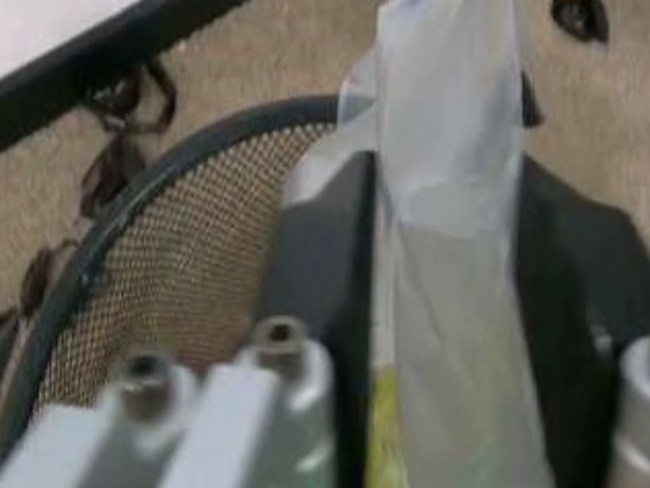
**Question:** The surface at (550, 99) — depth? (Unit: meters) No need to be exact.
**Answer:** 0.63 meters

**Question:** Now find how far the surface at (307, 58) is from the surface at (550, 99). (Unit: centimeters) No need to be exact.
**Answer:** 24 centimeters

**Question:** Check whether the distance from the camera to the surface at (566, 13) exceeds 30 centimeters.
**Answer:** yep

